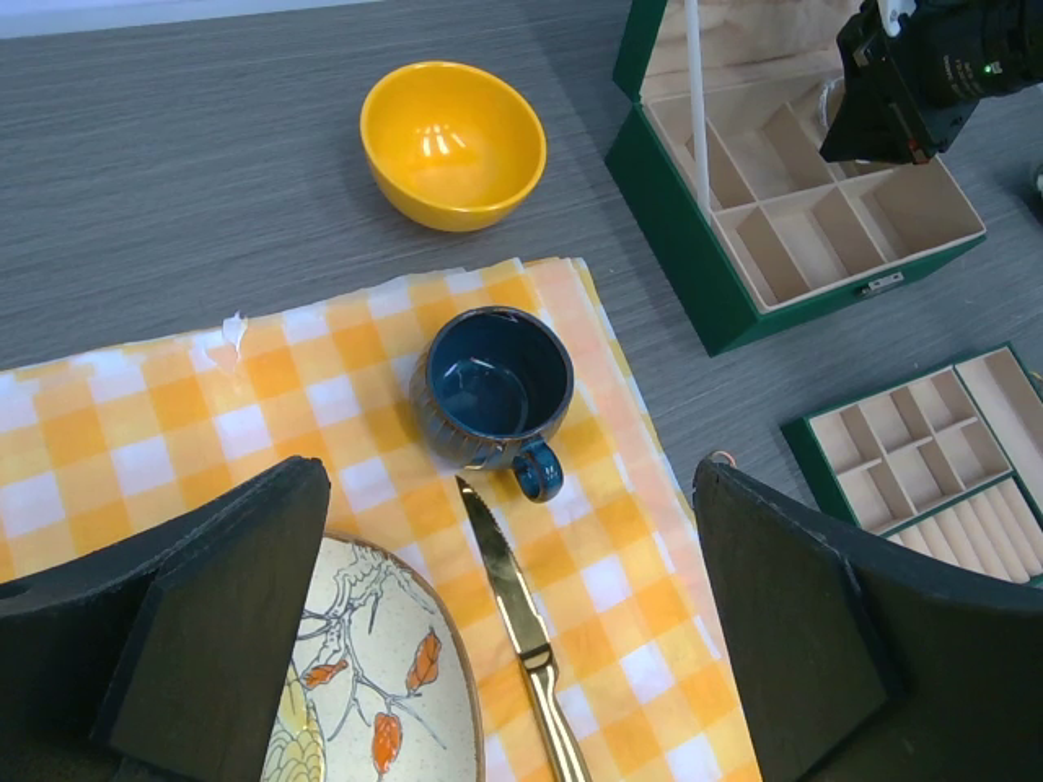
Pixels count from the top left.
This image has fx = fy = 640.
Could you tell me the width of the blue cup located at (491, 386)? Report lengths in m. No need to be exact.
0.08 metres

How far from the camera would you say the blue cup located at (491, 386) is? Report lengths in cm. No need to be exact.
38 centimetres

